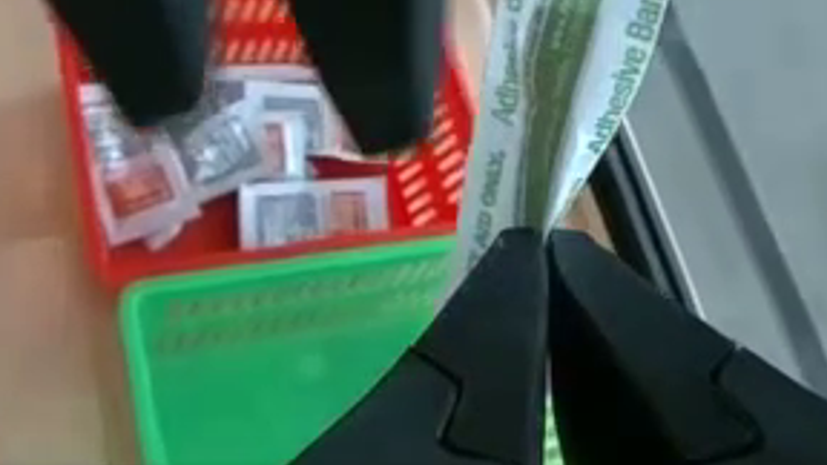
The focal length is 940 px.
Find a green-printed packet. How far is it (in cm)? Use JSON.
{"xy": [535, 196], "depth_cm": 11.0}
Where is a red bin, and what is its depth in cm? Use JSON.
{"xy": [282, 196], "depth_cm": 36.5}
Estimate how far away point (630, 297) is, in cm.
9.0
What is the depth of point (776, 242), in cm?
182.0
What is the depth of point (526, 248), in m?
0.102
